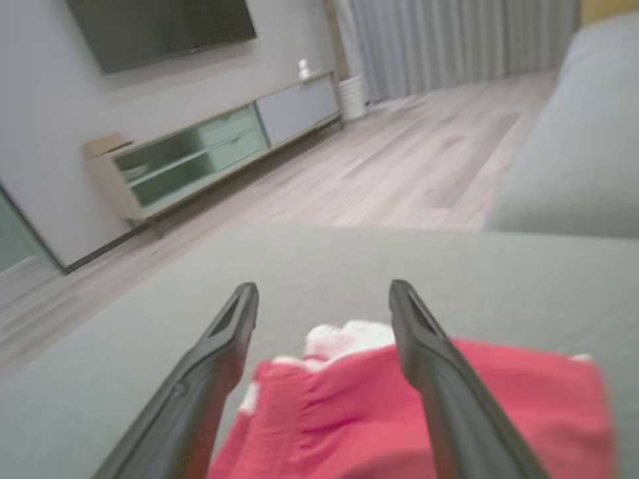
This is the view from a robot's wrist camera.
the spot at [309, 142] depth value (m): 3.0
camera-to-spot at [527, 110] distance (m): 1.9
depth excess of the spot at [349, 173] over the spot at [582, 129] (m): 1.4
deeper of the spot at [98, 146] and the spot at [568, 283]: spot at [98, 146]
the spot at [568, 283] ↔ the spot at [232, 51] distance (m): 2.8
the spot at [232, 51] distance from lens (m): 2.5
